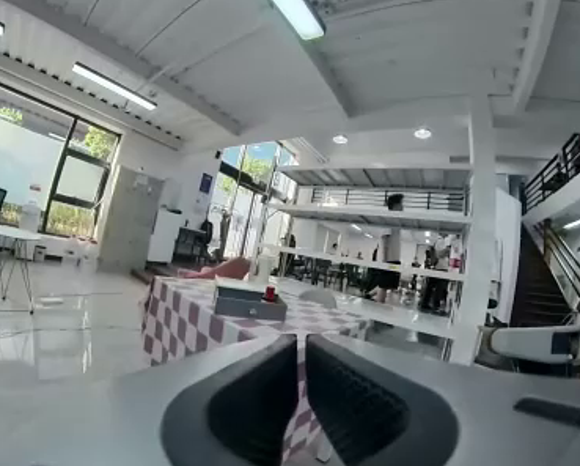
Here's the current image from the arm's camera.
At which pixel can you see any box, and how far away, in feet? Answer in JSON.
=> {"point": [249, 307], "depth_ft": 2.5}
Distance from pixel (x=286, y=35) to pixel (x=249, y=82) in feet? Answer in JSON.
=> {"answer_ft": 3.7}
